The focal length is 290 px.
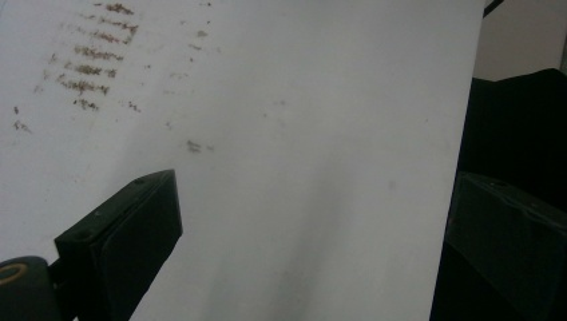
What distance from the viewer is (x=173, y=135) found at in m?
0.17

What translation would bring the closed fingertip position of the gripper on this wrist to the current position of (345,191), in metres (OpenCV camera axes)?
(0.029, 0.012, 0.066)

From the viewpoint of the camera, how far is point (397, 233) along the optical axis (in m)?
0.18

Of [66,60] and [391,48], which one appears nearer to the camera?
[66,60]

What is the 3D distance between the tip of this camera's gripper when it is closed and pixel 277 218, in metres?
0.07

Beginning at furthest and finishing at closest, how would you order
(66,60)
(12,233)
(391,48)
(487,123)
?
(487,123) > (391,48) > (66,60) > (12,233)

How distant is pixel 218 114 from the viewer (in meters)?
0.18

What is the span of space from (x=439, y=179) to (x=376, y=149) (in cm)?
4.6

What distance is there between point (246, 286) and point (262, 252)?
0.02m

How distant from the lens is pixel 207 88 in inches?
7.17

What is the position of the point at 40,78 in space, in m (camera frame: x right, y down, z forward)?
(-0.145, -0.049, 0.172)

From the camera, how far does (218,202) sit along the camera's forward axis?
170mm

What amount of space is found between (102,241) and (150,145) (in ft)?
0.40

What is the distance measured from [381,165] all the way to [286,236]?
75mm

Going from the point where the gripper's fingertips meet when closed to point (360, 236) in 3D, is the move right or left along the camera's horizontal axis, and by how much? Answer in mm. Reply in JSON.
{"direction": "right", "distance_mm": 37}

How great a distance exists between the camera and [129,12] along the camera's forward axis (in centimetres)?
18.6

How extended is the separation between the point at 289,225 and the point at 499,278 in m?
0.11

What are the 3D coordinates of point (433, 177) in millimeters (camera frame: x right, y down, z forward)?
(98, 11, 188)

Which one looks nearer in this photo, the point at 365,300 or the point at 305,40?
the point at 365,300

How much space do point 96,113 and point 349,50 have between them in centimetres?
16.6

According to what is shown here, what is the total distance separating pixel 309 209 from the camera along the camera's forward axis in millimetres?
175

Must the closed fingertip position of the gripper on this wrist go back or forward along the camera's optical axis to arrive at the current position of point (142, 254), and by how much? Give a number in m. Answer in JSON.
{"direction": "back", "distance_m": 0.039}

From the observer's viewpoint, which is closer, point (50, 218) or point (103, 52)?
point (50, 218)

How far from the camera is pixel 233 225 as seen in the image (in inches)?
6.63

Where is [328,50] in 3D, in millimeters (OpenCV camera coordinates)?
(30, -75, 197)

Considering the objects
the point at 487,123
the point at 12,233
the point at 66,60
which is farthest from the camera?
the point at 487,123

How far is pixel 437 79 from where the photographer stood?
0.20 metres
